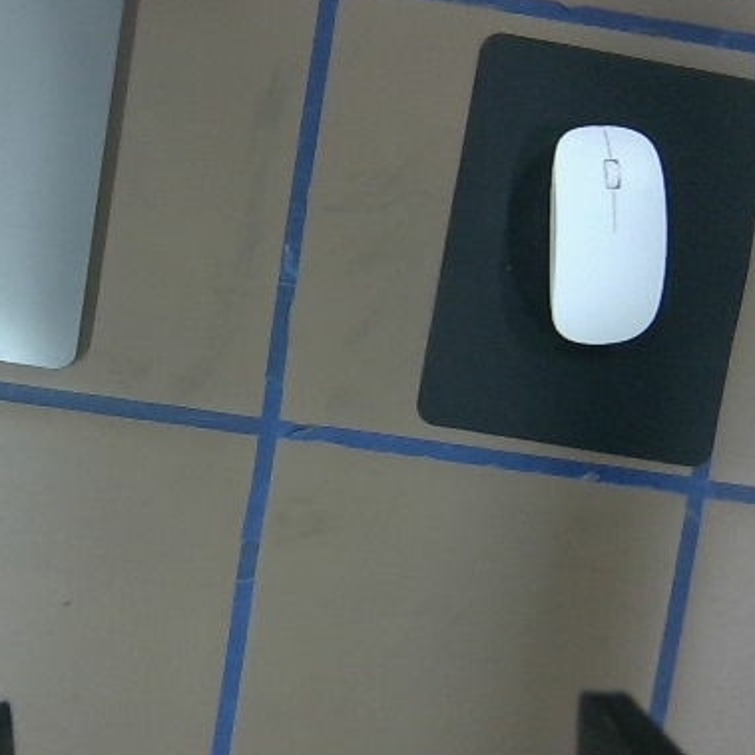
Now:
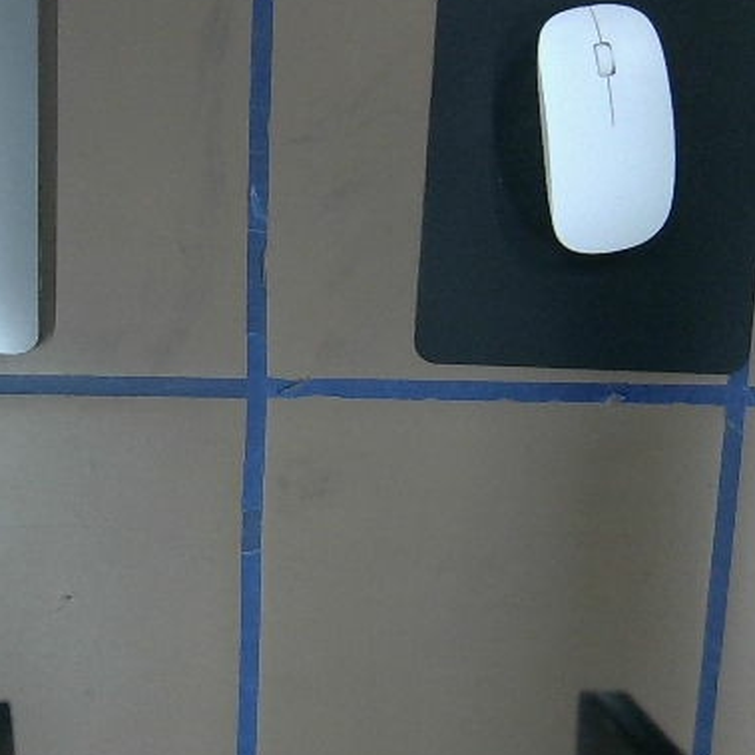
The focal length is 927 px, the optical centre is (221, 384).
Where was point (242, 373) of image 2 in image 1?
[257, 412]
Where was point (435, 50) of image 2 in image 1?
[464, 145]
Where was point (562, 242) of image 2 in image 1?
[559, 330]
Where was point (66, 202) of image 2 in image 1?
[116, 235]
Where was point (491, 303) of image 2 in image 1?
[488, 376]
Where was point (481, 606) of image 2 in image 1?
[448, 655]
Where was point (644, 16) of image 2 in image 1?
[649, 142]
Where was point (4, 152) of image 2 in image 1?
[67, 183]
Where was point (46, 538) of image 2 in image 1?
[53, 545]
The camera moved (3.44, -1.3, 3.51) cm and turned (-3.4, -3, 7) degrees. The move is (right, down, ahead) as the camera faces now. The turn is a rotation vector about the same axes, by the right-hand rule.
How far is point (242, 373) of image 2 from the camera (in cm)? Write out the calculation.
Match in image 1: (257, 412)
Lens distortion: small
Corrected for the turn = (257, 412) rotated by (3.4, 3, -7) degrees = (305, 350)
Disparity in x = 305 - 242 = 63 px
Pixels from centre = 305 - 221 = 84 px
Depth = (focal length * move right - pixels from centre * move ahead) / disparity = (927 * 3.44 - 84 * 3.51) / 63 = (3188.88 - 294.84) / 63 = 2894.04 / 63 = 45.9 cm
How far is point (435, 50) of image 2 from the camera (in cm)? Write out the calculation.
Match in image 1: (464, 145)
Lens distortion: small
Corrected for the turn = (464, 145) rotated by (3.4, 3, -7) degrees = (486, 49)
Disparity in x = 486 - 435 = 51 px
Pixels from centre = 486 - 221 = 265 px
Depth = (focal length * move right - pixels from centre * move ahead) / disparity = (927 * 3.44 - 265 * 3.51) / 51 = (3188.88 - 930.15) / 51 = 2258.73 / 51 = 44.3 cm
